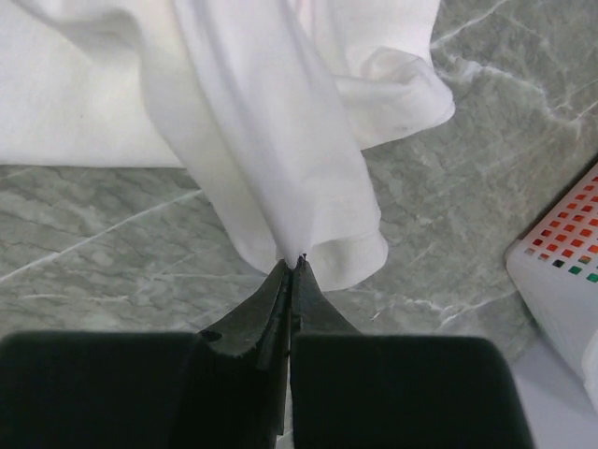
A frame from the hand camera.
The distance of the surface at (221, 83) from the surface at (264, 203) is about 5.3cm.
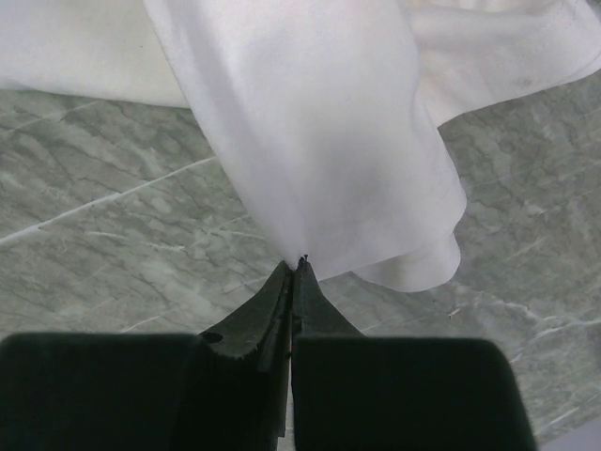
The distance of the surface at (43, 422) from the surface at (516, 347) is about 32.4cm.
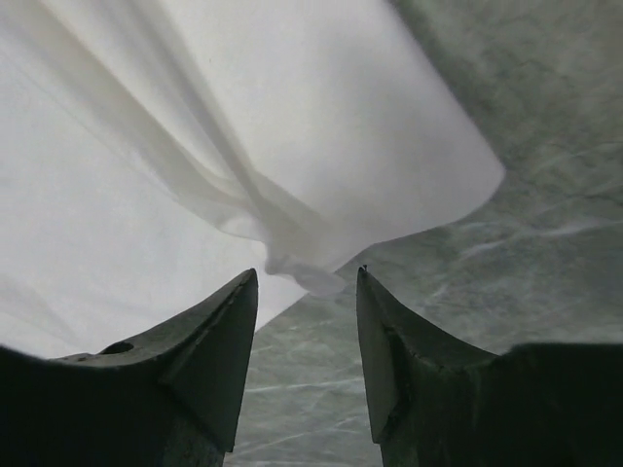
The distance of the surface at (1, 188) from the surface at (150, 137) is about 7.5cm.
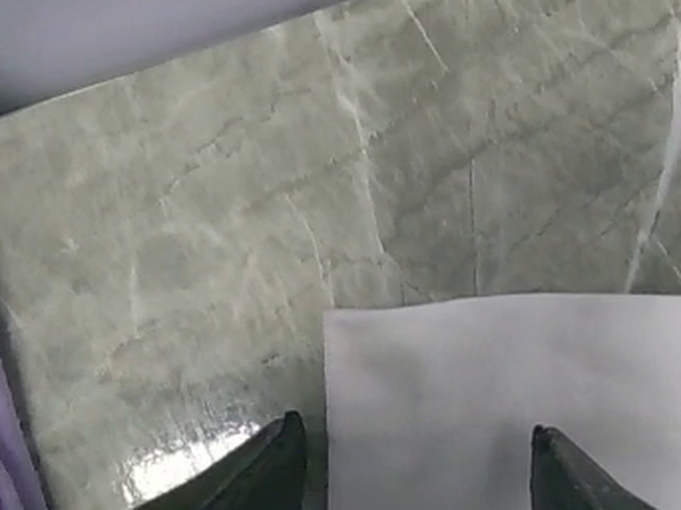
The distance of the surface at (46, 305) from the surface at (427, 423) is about 7.8cm.
